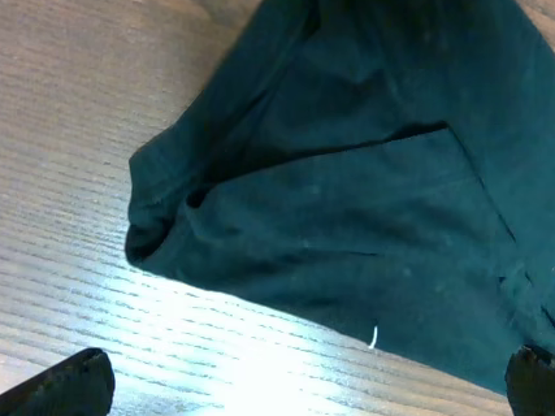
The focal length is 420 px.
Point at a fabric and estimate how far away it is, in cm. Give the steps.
Position in the image: (387, 185)
Opposite edges: (406, 355), (524, 15)
Apparent size = √((524 − 406)² + (355 − 15)²) = 360 px
True size ≈ 18.1 cm
Distance = focal length × true size / apparent size = 420 × 18.1 / 360 = 21.1 cm
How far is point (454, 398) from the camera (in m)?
0.244
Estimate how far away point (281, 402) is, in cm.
23.0
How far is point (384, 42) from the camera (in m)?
0.193
